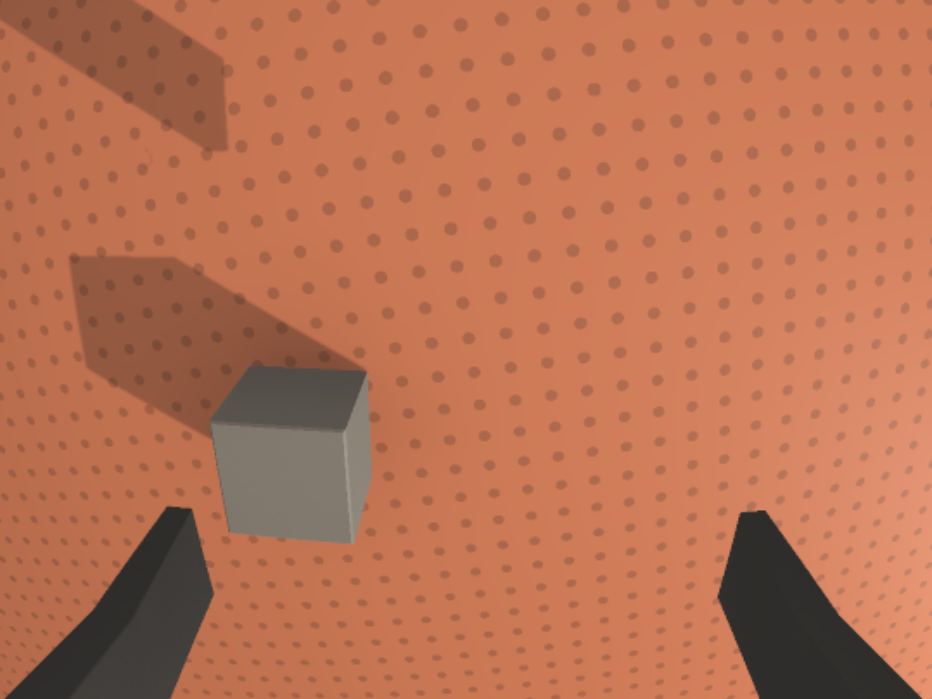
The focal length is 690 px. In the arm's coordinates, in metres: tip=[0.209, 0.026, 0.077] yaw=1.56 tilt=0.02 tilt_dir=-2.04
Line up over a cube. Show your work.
Cube: pixel (294, 454)
Where the gripper would land: (472, 384)
Error right in the image ≈ -0.038 m
Error up in the image ≈ -0.003 m
Image right, in the arm's axes = (cos(yaw), sin(yaw)) = (cos(1.56), sin(1.56)) = (0.011, 1.000)
Image up, in the arm's axes = (-sin(yaw), cos(yaw)) = (-1.000, 0.011)
Move = error right × image right + error up × image up = -0.038 × (0.011, 1.000) + (-0.003) × (-1.000, 0.011) = (0.003, -0.038) m
Target = tip + move = (0.209, 0.026) + (0.003, -0.038) = (0.212, -0.012) m
Length of the move = √(0.003² + (-0.038)²) = 0.038 m
Lined up to begin with (within 0.02 m)? 0.038 ≥ 0.02, so no
